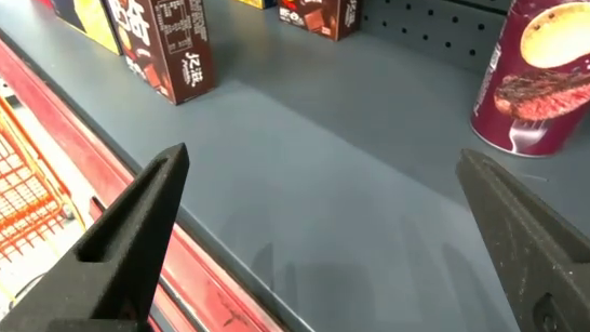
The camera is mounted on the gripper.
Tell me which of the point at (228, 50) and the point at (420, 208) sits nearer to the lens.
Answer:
The point at (420, 208)
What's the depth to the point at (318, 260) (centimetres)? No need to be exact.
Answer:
21 cm
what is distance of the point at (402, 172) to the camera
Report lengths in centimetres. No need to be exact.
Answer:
26 cm
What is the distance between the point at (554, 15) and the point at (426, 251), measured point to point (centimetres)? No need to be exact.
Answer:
17 cm
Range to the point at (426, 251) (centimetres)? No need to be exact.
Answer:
21 cm
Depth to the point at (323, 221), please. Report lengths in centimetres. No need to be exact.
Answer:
23 cm
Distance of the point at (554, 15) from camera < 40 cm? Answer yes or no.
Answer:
Yes
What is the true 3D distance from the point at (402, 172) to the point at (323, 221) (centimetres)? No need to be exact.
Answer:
7 cm
